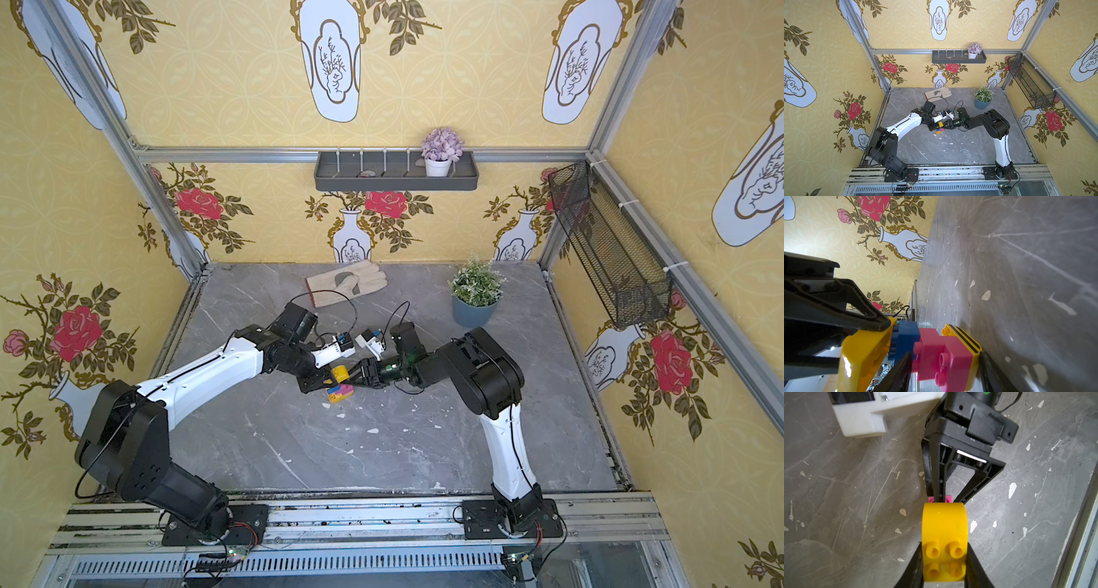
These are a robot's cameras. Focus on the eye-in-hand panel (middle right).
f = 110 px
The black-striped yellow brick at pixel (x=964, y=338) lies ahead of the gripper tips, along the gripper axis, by 2.1 cm.
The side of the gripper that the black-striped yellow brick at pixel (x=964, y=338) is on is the right.
